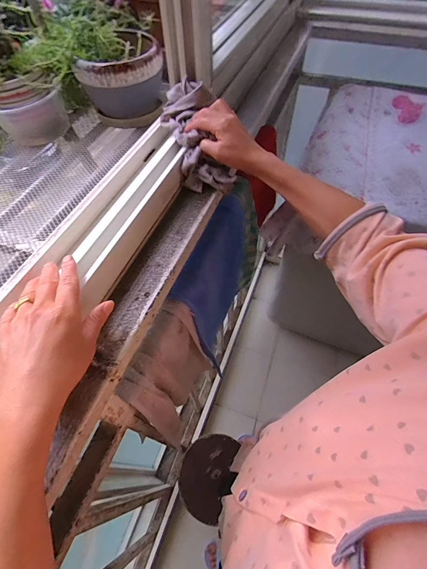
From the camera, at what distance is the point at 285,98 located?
874 mm

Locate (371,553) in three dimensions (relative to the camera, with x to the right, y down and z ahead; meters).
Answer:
(0.094, 0.160, 0.171)

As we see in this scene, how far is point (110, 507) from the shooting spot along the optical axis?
1.501 feet

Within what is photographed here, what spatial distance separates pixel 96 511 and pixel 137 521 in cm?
73.0

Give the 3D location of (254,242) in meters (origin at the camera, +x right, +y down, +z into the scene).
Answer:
(0.115, -0.119, 0.811)

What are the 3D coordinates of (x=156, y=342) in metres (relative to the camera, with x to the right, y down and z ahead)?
(-0.087, 0.088, 0.438)

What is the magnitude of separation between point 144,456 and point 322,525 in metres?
1.036

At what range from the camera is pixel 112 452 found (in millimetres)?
371

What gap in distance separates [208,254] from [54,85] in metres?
0.413

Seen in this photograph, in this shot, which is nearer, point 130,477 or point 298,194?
point 298,194

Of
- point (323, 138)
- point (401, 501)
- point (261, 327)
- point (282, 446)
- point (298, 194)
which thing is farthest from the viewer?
point (261, 327)

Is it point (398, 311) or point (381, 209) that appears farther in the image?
point (381, 209)

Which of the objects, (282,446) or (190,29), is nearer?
(282,446)

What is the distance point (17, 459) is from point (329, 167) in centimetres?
87.8

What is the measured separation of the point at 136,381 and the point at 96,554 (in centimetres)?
83.3

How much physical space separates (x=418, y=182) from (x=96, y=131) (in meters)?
0.816

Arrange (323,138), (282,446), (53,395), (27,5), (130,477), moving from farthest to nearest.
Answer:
(130,477)
(323,138)
(27,5)
(282,446)
(53,395)

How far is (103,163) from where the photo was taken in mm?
543

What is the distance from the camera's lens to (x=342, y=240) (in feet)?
1.250

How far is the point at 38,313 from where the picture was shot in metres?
0.236

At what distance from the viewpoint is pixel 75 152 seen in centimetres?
57.6

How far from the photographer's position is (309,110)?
1155 millimetres

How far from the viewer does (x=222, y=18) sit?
607 millimetres
